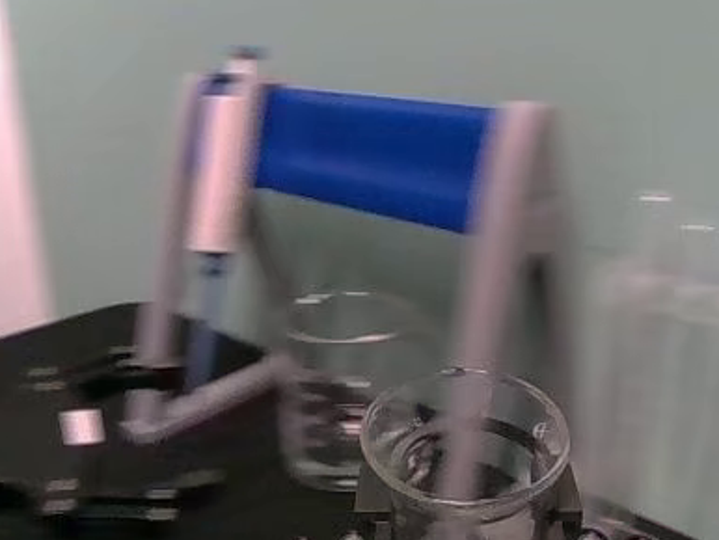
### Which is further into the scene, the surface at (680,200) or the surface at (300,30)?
The surface at (300,30).

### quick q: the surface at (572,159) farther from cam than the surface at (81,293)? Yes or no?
No.

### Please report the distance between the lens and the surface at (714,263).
Approximately 0.349 m.

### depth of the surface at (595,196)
Approximately 0.445 m.

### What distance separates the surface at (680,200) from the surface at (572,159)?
Approximately 0.073 m.

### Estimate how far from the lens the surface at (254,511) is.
Approximately 0.496 m.

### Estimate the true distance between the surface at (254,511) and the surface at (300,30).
Approximately 0.366 m.

